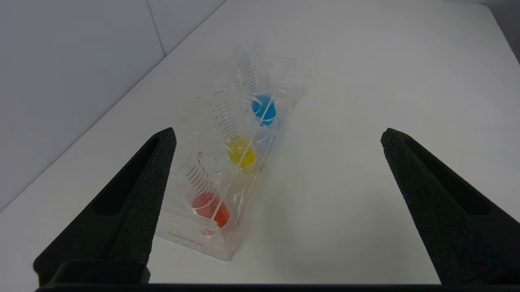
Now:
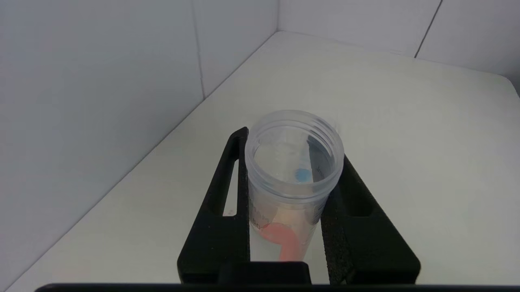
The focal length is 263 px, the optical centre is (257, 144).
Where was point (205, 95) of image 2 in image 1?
[166, 52]
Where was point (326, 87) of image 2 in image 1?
[295, 34]
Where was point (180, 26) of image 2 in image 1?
out of view
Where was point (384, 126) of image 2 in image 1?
[356, 65]
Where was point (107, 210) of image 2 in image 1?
[61, 169]
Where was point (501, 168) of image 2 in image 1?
[475, 95]
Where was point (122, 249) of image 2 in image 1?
[76, 204]
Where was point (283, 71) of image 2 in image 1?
[250, 23]
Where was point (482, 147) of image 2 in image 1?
[457, 76]
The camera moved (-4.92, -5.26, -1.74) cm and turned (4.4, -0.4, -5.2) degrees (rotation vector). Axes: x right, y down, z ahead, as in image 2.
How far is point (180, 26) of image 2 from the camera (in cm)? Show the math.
Match in image 1: out of view, so can't triangulate
Depth ≈ 39.1 cm
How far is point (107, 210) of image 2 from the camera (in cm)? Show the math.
Match in image 1: (61, 169)
Lens distortion: small
Corrected for the turn = (61, 169) rotated by (-4.4, 0.4, 5.2) degrees = (60, 171)
Parallax in x = 60 − 107 = -47 px
Pixels from centre = 60 − 257 = -197 px
Depth = (focal length × move right − pixels from centre × move ahead) ÷ parallax = (263 × (-4.92) − (-197) × (-1.74)) ÷ (-47) = (-1293.96 − 342.78) ÷ (-47) = -1636.74 ÷ (-47) = 34.8 cm
